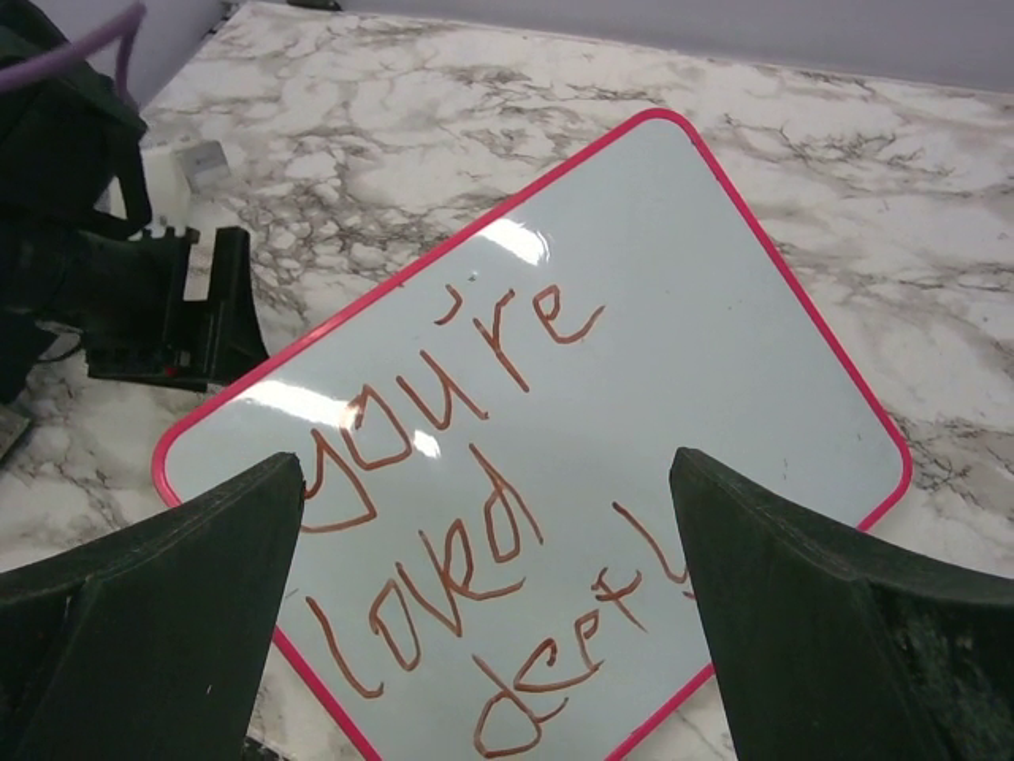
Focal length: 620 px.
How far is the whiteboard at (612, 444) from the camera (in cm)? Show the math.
Actual size ~ 34.7 cm
Edge pixels: (293, 661), (814, 308)
Size in pixels = sqrt((814 - 293)**2 + (661 - 308)**2) = 629 px
Distance = focal length * actual size / size in pixels = 620 * 34.7 / 629 = 34.2 cm
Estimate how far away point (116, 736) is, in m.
0.081
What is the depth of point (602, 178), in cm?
35.0
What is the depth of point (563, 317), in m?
0.341
